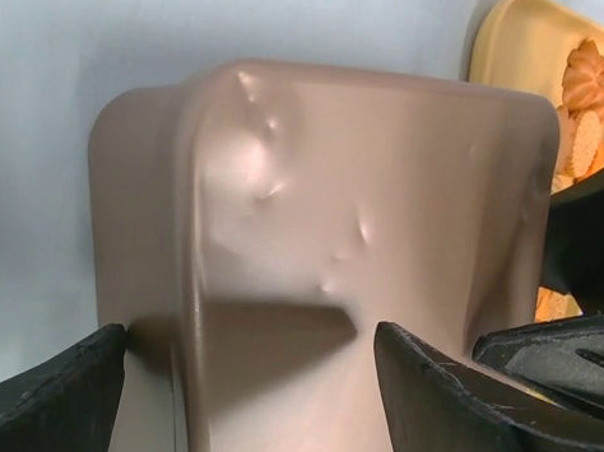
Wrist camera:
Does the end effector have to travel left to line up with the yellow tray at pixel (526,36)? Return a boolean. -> false
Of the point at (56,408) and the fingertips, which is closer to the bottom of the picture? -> the point at (56,408)
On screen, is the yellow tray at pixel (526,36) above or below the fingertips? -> above
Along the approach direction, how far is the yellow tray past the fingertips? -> 20.7 cm
